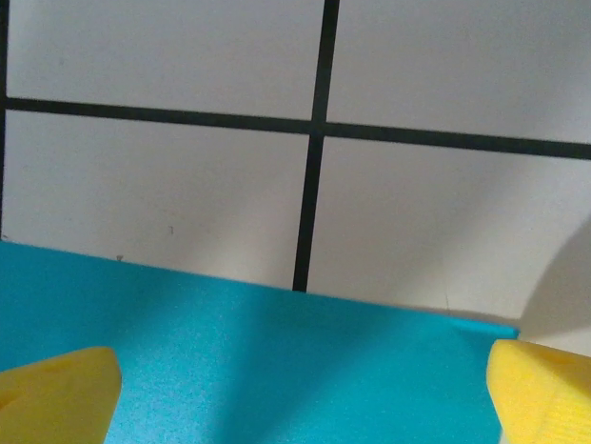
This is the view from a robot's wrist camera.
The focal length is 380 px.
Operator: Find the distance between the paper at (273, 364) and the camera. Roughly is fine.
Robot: ~11 centimeters.
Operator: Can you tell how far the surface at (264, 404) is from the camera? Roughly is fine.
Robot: ~11 centimeters.
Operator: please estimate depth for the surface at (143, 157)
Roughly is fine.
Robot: ~11 centimeters.
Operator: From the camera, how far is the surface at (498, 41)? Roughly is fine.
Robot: ~9 centimeters.
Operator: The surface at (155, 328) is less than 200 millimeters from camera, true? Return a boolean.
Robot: True
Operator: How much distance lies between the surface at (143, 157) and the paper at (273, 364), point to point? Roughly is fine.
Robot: ~7 centimeters.
